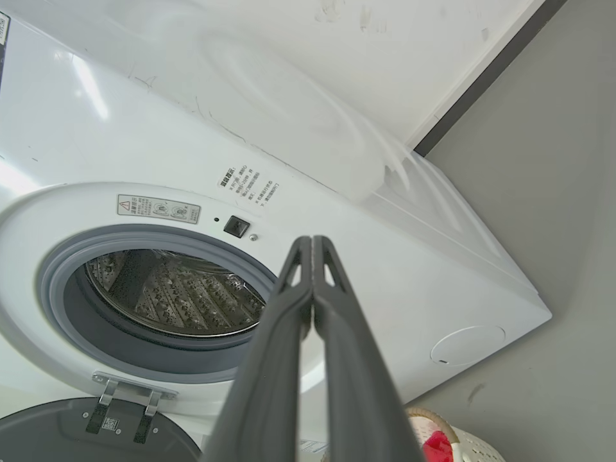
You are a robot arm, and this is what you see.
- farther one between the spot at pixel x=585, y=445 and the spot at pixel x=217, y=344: the spot at pixel x=217, y=344
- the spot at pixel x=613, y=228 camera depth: 46 centimeters
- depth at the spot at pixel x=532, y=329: 50 centimeters
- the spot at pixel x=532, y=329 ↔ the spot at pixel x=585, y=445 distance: 16 centimeters
